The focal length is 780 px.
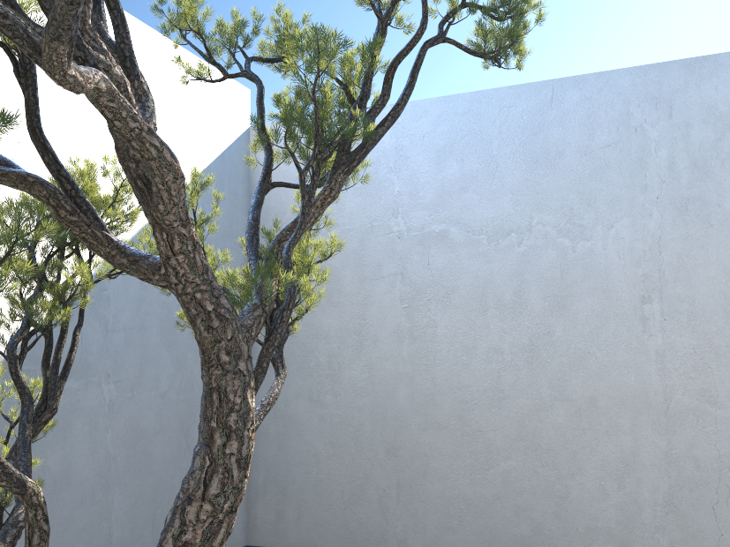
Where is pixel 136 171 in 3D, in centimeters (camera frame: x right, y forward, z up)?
(-50, 172, 22)

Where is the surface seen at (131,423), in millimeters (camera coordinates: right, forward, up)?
(-1214, 4011, -776)

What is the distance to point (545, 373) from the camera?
4.30m

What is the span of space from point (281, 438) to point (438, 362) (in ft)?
3.80

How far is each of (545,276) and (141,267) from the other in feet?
9.70

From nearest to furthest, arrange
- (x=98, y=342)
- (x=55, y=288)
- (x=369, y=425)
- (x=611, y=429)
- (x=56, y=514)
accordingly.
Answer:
(x=55, y=288) < (x=56, y=514) < (x=98, y=342) < (x=611, y=429) < (x=369, y=425)

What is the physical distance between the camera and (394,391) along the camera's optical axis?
4.65 m

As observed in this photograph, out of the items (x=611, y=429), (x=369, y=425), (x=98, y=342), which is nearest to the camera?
(x=98, y=342)

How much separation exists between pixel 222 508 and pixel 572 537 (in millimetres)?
3004

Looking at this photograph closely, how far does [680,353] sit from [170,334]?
9.01 feet

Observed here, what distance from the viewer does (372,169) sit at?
16.0 ft

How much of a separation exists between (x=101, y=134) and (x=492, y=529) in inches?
117

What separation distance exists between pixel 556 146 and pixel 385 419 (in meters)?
1.87

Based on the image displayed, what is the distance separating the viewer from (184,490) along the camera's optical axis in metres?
1.67

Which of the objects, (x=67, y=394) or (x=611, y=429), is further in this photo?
(x=611, y=429)

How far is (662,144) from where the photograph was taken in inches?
166

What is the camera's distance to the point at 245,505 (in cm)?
493

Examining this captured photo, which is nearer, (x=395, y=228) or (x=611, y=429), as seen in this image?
(x=611, y=429)

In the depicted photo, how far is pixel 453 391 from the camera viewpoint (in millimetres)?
4501

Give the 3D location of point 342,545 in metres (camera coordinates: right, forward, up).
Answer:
(-0.13, 4.65, -1.65)

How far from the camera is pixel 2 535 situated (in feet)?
6.38

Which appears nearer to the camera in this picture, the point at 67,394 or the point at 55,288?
the point at 55,288

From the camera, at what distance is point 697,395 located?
3.98 m
